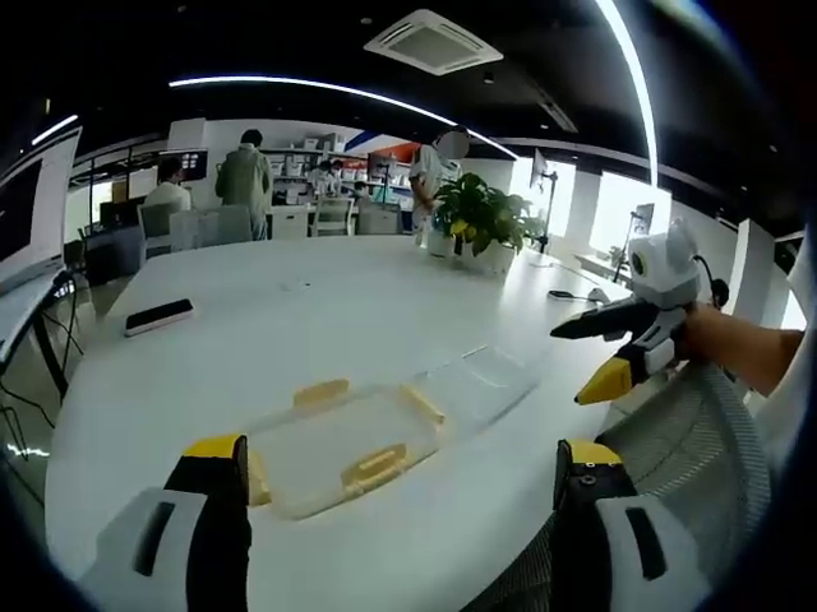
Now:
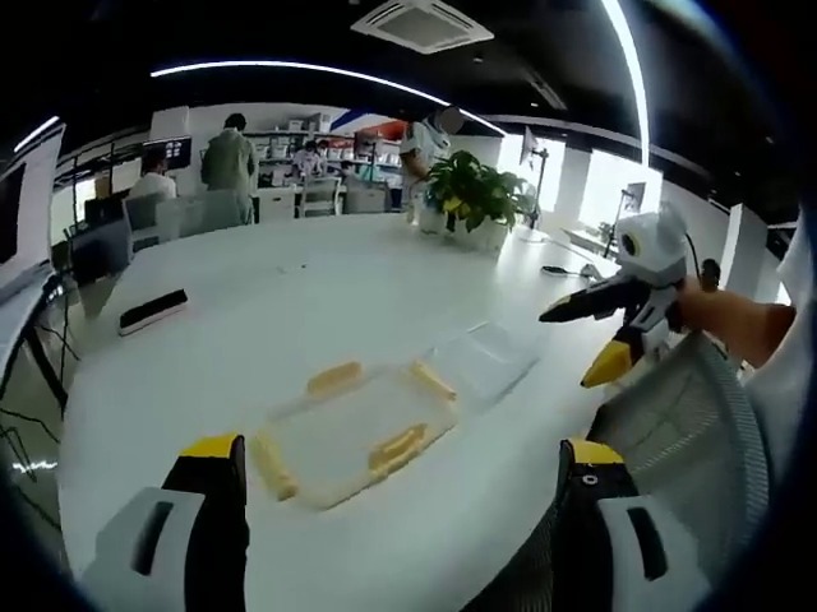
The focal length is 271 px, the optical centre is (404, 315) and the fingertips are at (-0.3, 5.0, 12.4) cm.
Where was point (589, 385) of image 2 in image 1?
[584, 402]
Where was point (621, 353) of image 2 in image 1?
[620, 370]
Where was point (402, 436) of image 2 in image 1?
[379, 455]
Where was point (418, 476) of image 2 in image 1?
[399, 495]
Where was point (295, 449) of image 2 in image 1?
[275, 459]
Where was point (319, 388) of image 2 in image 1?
[304, 403]
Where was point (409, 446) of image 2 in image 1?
[389, 466]
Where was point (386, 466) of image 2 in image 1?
[362, 483]
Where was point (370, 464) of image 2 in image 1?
[344, 480]
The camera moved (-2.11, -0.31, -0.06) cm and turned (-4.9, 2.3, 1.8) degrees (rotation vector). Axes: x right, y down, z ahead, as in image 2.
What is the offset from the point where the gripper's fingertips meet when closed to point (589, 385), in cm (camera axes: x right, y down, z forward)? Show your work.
In image 1: (584, 402)
Lens distortion: too large to triangulate
Depth by eye ≈ 18.3 cm
Right of the camera ≈ 15.5 cm
Down from the camera ≈ 5.9 cm
From the fingertips = (right, down, depth) − fingertips = (15.5, 5.9, 18.3) − (-0.3, 5.0, 12.4) = (15.8, 0.9, 5.9) cm
Between the fingers? no
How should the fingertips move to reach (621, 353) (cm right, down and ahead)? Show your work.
In image 1: (620, 370)
Lens distortion: too large to triangulate
Depth by eye ≈ 16.8 cm
Right of the camera ≈ 17.8 cm
Down from the camera ≈ 3.2 cm
From the fingertips = (right, down, depth) − fingertips = (17.8, 3.2, 16.8) − (-0.3, 5.0, 12.4) = (18.1, -1.8, 4.4) cm
Between the fingers? no
